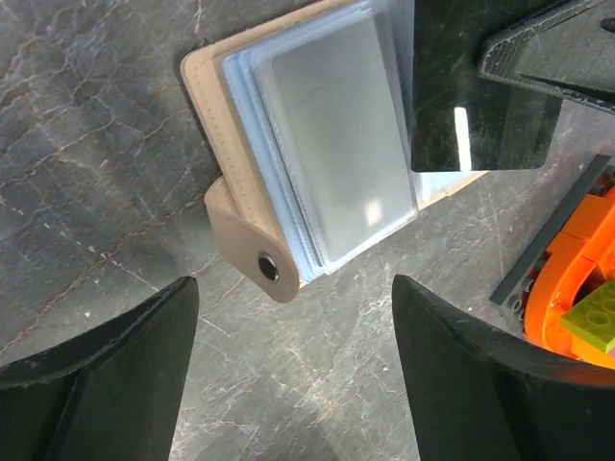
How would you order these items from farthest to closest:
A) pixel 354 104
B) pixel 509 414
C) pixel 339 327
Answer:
pixel 339 327, pixel 354 104, pixel 509 414

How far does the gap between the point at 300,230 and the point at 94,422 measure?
0.108 metres

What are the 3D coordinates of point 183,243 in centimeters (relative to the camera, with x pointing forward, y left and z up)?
(15.2, 4.6, -0.5)

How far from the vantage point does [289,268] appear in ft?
0.385

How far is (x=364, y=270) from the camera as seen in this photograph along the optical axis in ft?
0.684

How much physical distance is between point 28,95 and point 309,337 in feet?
0.495

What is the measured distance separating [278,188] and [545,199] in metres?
0.204

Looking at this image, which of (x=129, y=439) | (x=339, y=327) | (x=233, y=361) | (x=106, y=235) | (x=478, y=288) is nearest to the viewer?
(x=129, y=439)

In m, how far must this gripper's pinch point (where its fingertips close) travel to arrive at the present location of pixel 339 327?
0.075

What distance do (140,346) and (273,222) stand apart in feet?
0.258

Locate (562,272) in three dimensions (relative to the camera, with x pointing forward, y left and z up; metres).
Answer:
(0.264, -0.161, -0.026)

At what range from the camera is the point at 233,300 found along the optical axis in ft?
0.566

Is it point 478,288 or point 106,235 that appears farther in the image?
point 478,288

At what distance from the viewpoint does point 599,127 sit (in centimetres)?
27.7

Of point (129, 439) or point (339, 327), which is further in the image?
point (339, 327)

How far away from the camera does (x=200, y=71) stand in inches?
5.06

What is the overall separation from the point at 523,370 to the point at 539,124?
12.3 centimetres

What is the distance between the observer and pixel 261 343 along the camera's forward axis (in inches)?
7.47

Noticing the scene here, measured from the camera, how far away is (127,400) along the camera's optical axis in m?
0.085

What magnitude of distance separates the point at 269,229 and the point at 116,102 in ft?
0.226

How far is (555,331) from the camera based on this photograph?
0.286 metres

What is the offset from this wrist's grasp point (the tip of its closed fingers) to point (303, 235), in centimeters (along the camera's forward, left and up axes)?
(2.0, -0.3, 1.7)

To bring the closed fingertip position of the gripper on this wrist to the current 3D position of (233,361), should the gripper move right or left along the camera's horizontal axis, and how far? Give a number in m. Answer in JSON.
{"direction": "left", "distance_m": 0.028}

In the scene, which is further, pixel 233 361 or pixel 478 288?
pixel 478 288

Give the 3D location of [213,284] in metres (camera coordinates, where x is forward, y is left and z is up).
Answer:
(0.165, 0.037, -0.022)

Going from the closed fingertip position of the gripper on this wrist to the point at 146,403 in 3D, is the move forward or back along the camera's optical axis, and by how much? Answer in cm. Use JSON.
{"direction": "back", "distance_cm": 5.4}

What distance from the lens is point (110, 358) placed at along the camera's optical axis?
0.254ft
